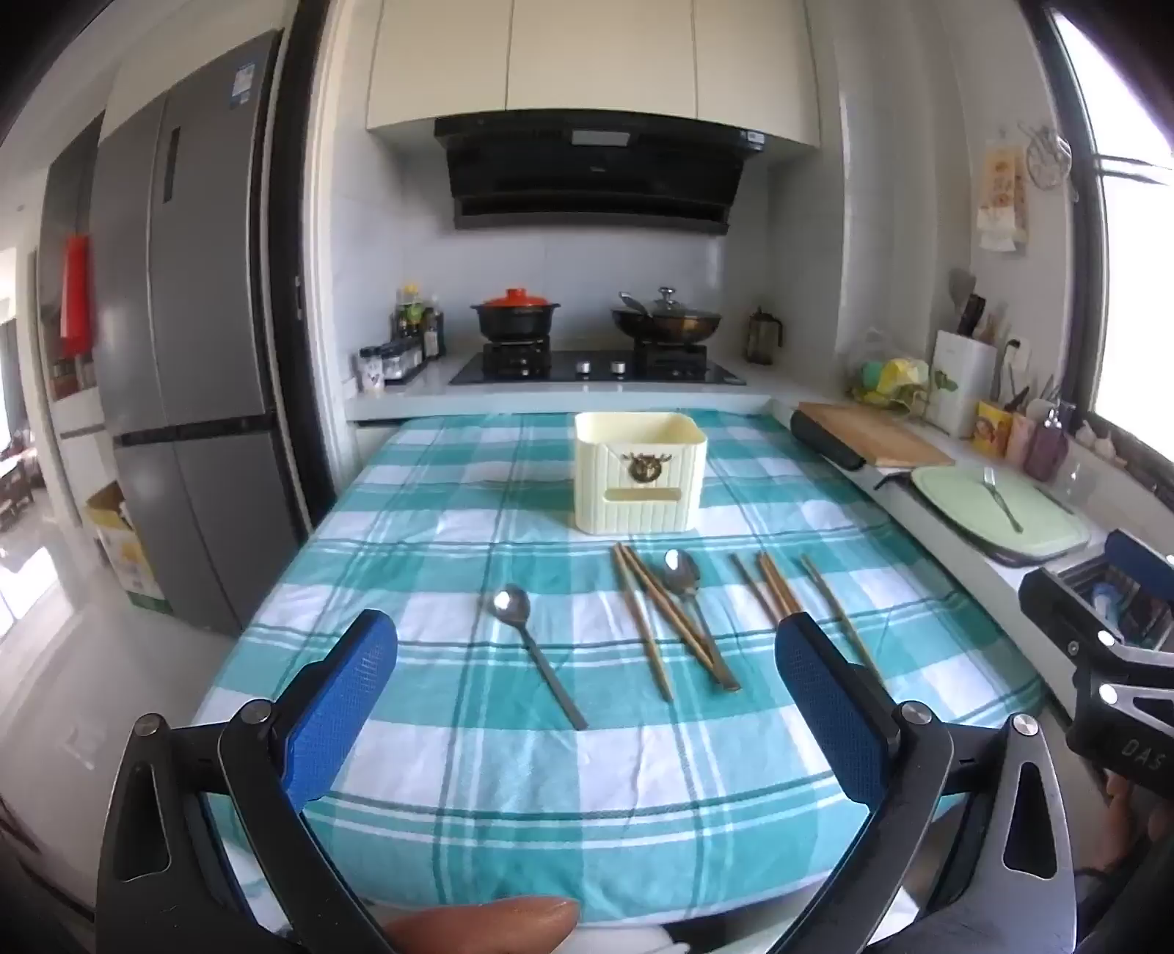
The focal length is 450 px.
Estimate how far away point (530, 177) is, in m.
1.104
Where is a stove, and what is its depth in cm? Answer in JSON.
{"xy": [511, 362], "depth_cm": 117.4}
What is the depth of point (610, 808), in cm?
25.2
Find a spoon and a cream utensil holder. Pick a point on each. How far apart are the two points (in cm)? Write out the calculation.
Spoon: at (682, 574), depth ≈ 47.8 cm
Cream utensil holder: at (637, 465), depth ≈ 53.3 cm
Difference across the image ≈ 12.8 cm
Depth difference = 53.3 - 47.8 = 5.5 cm
Distance = √(difference across the image² + depth difference²) = √(12.8² + 5.5²) = 13.9 cm
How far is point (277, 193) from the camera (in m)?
0.657
